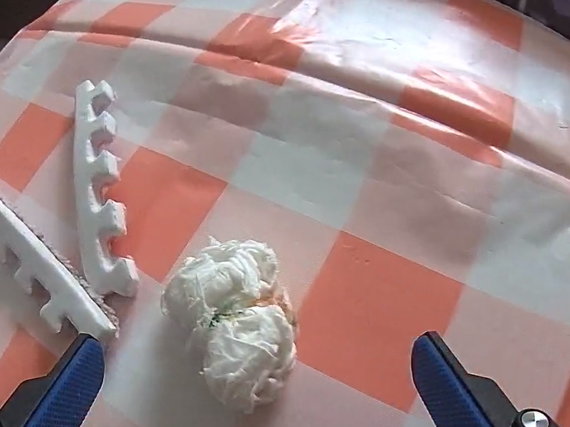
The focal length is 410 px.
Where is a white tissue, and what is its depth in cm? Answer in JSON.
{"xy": [225, 294], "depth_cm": 13.0}
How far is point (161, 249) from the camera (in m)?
0.177
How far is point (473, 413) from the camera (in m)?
0.075
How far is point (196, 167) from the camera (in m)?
0.193
